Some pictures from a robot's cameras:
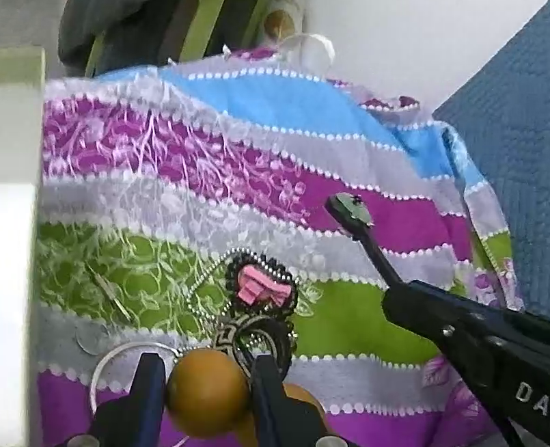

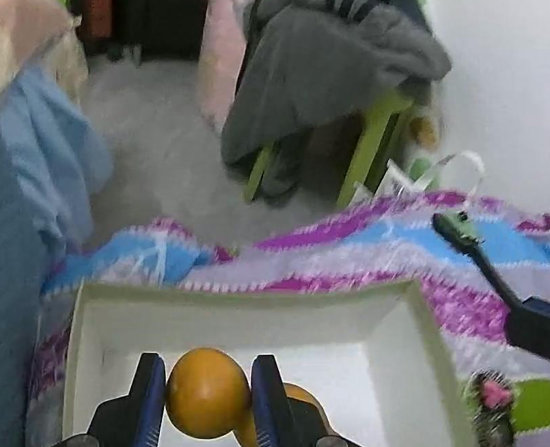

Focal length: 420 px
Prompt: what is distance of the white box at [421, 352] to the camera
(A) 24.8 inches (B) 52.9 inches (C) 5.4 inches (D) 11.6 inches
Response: D

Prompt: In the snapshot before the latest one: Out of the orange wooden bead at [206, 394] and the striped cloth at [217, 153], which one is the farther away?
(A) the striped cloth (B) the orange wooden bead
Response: A

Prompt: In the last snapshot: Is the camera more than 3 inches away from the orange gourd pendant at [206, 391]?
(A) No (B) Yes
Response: B

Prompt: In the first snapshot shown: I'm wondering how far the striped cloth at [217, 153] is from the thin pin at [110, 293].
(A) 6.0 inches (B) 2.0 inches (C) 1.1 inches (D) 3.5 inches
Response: A

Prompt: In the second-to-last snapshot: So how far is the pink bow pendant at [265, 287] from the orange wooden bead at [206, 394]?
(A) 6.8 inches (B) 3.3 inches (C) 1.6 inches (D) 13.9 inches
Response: A

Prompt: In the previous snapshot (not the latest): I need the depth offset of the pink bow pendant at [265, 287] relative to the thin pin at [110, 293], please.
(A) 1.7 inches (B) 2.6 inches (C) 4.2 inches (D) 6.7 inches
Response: A

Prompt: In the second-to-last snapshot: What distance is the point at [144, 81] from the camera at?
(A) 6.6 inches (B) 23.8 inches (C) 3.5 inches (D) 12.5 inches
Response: D

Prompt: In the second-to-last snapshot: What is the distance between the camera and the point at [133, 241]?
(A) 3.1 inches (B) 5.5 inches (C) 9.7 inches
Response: C

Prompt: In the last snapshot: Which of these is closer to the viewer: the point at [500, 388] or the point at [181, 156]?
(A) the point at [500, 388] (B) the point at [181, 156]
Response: A

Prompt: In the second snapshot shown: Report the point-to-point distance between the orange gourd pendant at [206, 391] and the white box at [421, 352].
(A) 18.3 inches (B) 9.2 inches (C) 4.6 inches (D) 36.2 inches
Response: B

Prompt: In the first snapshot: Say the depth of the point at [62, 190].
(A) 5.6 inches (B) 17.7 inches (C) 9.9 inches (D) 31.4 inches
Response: C

